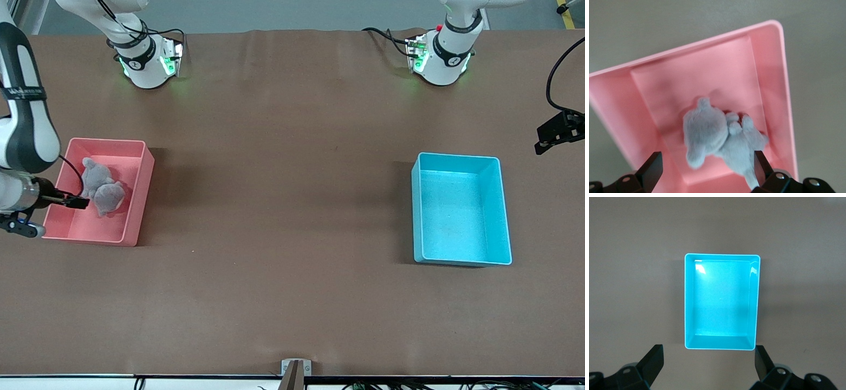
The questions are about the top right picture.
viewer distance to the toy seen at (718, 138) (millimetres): 261
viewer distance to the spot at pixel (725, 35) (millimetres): 177
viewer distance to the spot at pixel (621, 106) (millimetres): 234
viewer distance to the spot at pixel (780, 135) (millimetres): 271
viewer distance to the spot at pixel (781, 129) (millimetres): 259
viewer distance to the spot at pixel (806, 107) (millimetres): 323
